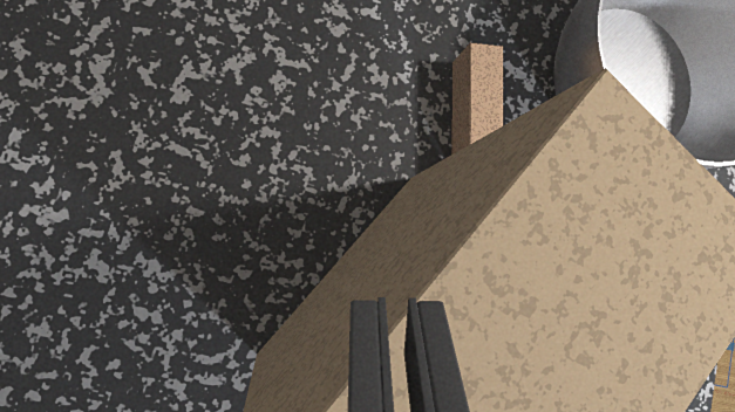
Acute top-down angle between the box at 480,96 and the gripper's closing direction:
90 degrees
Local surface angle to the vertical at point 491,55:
90 degrees
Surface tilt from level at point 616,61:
0 degrees
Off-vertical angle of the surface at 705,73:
27 degrees
